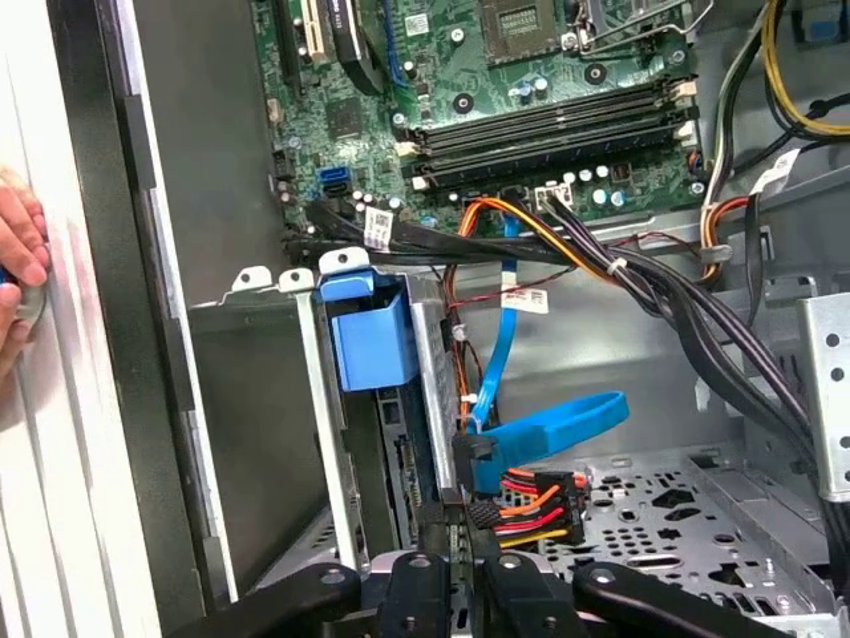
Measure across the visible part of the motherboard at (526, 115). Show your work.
True span ≈ 24.3 cm
Endpoints: (268, 117), (697, 114)
Apparent span = √((697 − 268)² + (117 − 114)²) = 429 px
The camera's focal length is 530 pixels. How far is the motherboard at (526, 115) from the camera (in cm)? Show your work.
Distance = focal length × true span / apparent span = 530 × 24.3 / 429 = 30.0 cm
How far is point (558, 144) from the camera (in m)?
0.293
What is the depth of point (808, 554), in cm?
18.8
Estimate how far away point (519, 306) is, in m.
0.262
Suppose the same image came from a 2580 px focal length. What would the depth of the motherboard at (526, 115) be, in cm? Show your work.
Distance = focal length × true span / apparent span = 2580 × 24.3 / 429 = 146.1 cm
